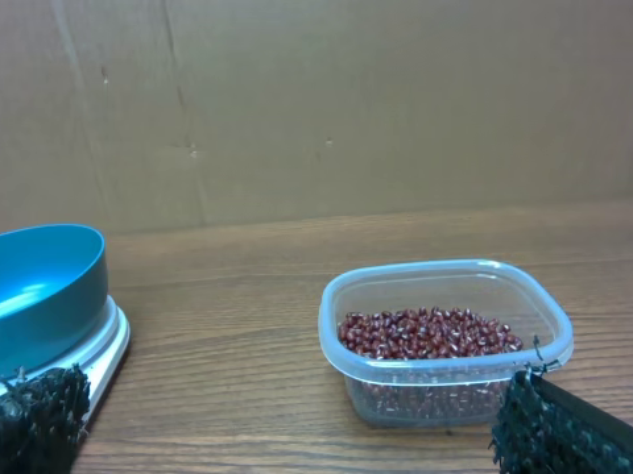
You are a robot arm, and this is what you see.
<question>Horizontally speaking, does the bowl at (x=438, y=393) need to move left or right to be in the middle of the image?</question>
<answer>Left.</answer>
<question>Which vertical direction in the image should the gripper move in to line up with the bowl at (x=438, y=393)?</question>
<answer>Down.</answer>
